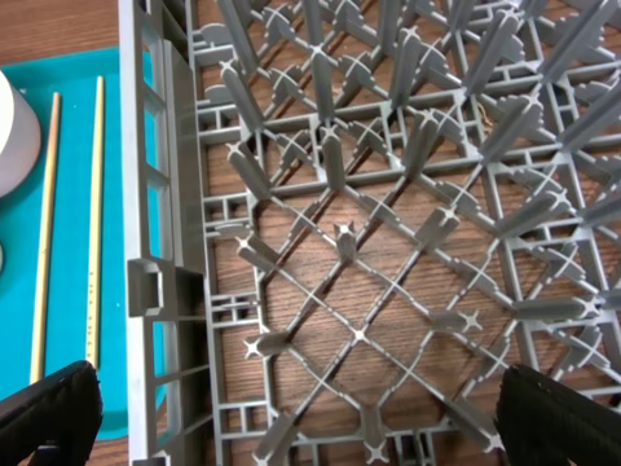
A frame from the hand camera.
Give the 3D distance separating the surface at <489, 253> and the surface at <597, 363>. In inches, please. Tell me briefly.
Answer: ~3.4 in
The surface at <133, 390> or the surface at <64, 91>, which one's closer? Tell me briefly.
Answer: The closer one is the surface at <133, 390>.
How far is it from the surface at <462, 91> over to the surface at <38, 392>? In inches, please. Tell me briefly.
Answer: 12.0 in
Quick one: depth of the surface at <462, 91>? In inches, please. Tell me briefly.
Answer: I'd say 11.9 in.
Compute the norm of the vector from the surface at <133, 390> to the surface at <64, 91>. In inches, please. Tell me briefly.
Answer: roughly 11.2 in
